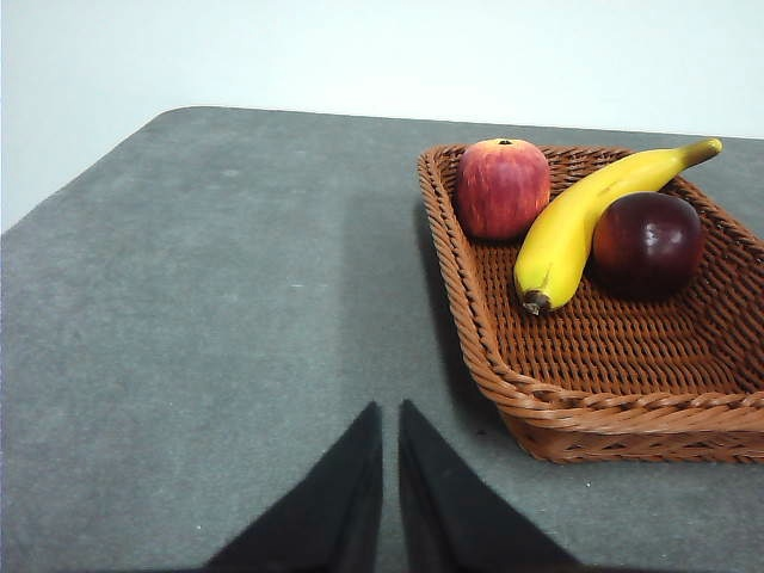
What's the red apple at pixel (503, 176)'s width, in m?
about 0.065 m

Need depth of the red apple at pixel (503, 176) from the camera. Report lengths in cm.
about 37.1 cm

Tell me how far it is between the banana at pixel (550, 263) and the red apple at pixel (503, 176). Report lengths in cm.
about 8.2 cm

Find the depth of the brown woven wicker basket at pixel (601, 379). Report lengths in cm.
about 29.5 cm

